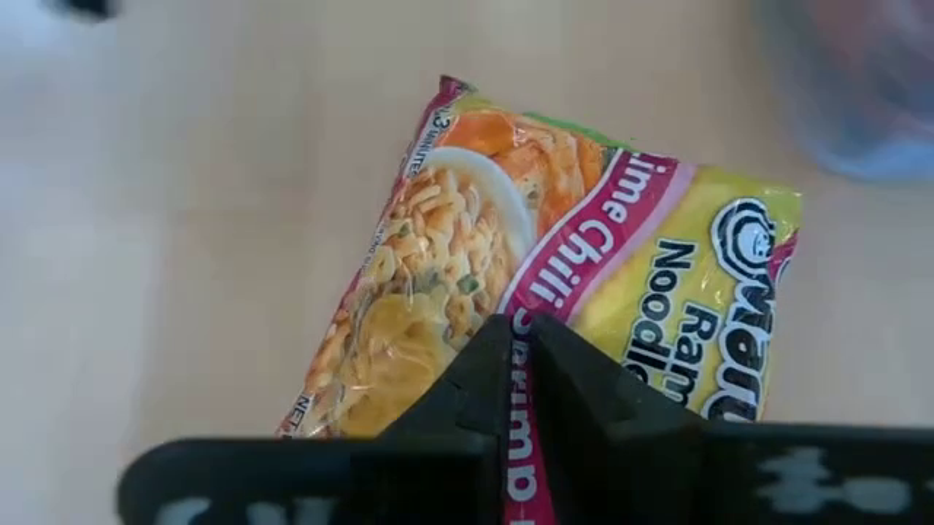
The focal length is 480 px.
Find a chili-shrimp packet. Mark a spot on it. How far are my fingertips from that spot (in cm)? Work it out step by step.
Where the fingertips would meet: at (513, 343), depth: about 10.9 cm
Chili-shrimp packet: at (549, 220), depth: about 10.9 cm
Ahead = object depth - fingertip depth = 10.9 - 10.9 = 0.0 cm
Right of the fingertips: about 0.8 cm
Down from the fingertips: about -2.8 cm
Total distance = sqrt(ahead^2 + right^2 + down^2) = sqrt(0.0^2 + 0.8^2 + (-2.8)^2) = 2.9 cm
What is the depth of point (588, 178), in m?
0.111
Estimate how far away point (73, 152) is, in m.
0.150
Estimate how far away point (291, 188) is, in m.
0.149
